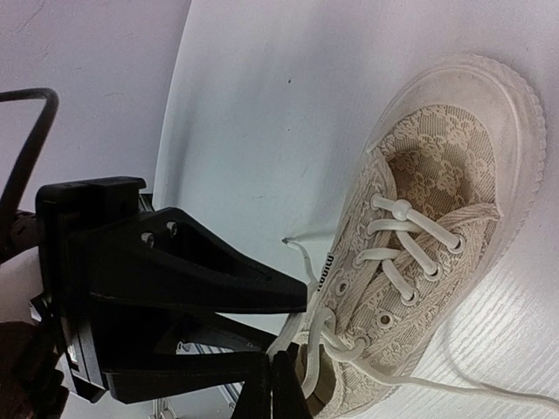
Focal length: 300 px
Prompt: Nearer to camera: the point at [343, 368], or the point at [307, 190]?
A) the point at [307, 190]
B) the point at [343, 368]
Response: B

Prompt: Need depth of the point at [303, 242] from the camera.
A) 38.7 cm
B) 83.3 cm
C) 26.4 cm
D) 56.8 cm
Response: C

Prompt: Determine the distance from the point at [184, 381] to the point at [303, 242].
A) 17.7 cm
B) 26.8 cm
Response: A

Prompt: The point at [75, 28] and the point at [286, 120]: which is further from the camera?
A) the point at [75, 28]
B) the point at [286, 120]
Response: A

